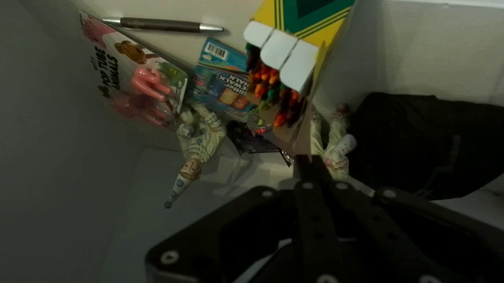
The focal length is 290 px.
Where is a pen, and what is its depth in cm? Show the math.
Location: (132, 22)
Endpoints: (102, 20), (223, 29)
Size in pixels = sqrt((223 - 102)^2 + (29 - 20)^2) = 121 px
Physical size ≈ 14.0 cm
Depth = focal length * physical size / size in pixels = 290 * 14.0 / 121 = 33.6 cm
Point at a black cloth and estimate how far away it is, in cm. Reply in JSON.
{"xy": [427, 152], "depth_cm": 34.1}
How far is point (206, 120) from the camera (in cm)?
42.8
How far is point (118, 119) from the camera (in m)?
0.541
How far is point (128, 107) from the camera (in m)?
0.415
